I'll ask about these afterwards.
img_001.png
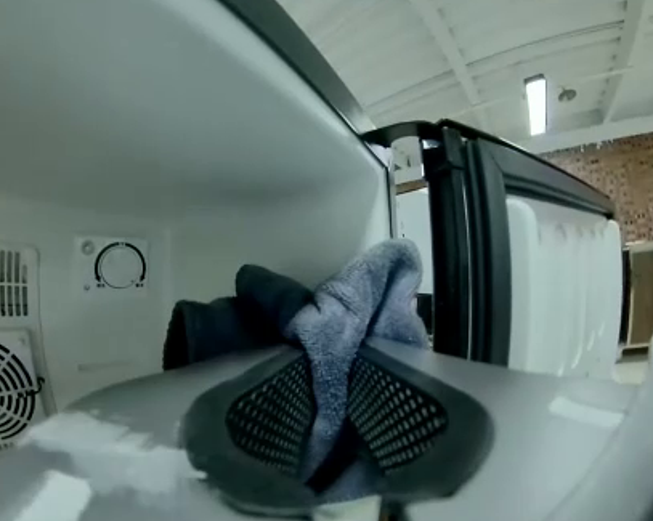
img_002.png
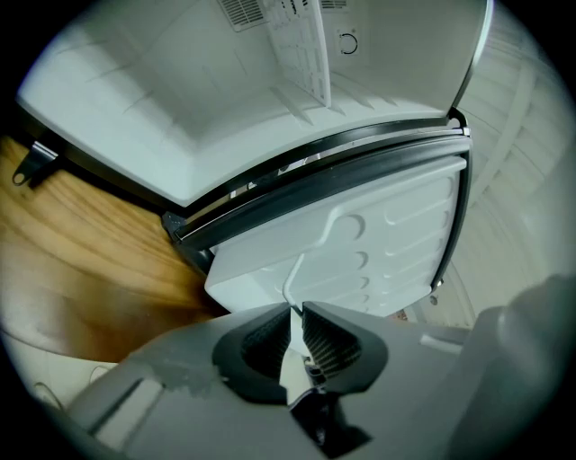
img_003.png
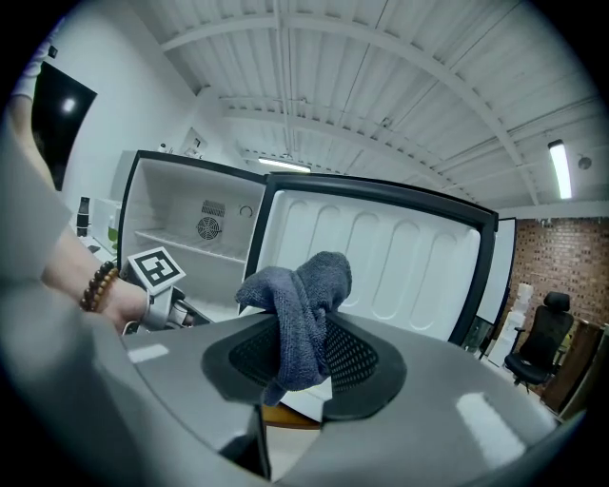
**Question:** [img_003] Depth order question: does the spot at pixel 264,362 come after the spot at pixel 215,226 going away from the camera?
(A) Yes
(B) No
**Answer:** (B)

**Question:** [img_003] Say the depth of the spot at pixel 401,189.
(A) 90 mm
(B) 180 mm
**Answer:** (B)

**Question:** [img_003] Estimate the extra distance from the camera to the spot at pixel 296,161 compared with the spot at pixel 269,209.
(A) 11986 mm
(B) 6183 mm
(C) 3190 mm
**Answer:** (C)

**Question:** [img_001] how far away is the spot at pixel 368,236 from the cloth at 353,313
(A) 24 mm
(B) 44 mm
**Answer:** (B)

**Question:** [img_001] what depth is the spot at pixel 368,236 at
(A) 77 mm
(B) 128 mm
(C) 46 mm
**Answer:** (B)

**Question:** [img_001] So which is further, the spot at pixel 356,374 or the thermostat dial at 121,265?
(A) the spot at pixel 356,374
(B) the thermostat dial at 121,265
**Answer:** (B)

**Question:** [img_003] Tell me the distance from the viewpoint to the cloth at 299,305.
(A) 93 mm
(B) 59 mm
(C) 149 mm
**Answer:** (A)

